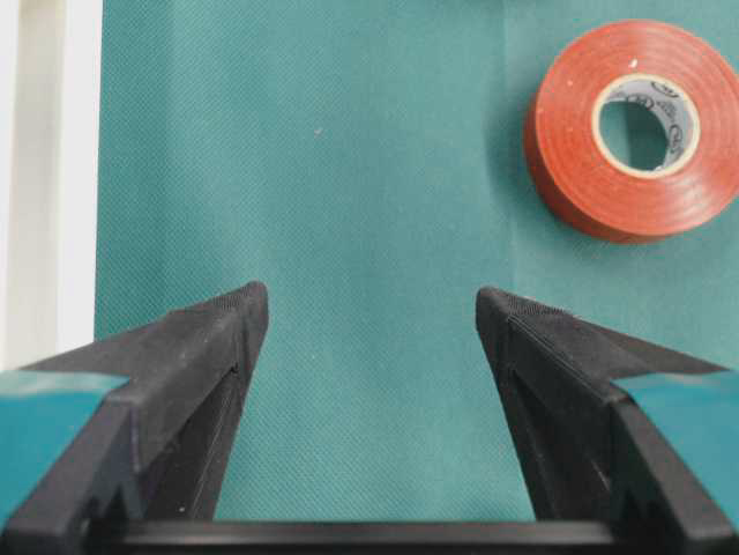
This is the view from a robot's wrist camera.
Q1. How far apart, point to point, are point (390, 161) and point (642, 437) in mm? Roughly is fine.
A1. 182 millimeters

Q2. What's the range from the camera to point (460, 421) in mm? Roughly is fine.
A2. 245 millimeters

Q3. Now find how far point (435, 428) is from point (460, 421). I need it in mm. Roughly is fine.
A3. 8 millimeters

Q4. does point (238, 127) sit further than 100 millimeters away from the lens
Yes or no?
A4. Yes

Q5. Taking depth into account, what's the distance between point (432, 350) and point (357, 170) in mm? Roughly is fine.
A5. 68 millimeters

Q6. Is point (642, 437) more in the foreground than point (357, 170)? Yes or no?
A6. Yes

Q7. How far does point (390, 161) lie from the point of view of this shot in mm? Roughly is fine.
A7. 259 millimeters

